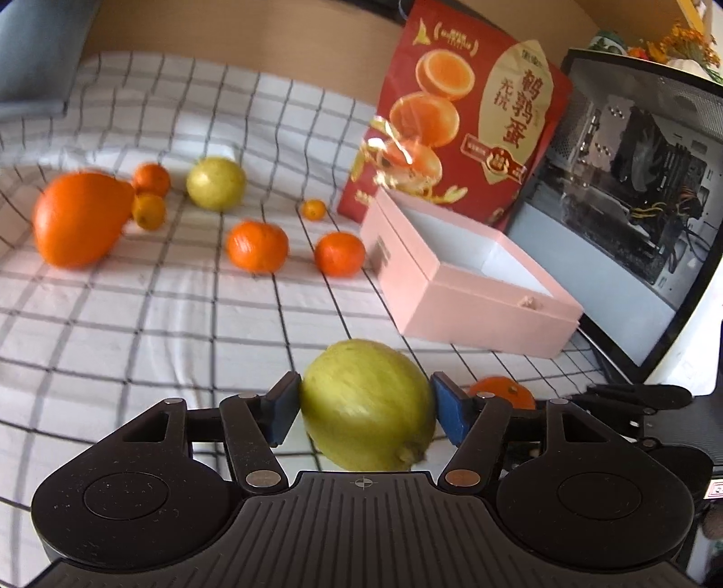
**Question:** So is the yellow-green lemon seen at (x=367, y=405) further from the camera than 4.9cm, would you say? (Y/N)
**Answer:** Y.

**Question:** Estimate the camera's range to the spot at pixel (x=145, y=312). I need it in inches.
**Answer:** Maybe 7.2in.

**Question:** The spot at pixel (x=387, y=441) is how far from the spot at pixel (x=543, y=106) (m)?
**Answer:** Somewhere around 0.513m.

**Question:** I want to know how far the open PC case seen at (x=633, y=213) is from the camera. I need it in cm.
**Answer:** Looks like 35.4cm.

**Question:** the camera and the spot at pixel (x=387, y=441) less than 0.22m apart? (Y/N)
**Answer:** Y.

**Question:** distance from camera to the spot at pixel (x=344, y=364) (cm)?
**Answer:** I'd say 12.6cm.

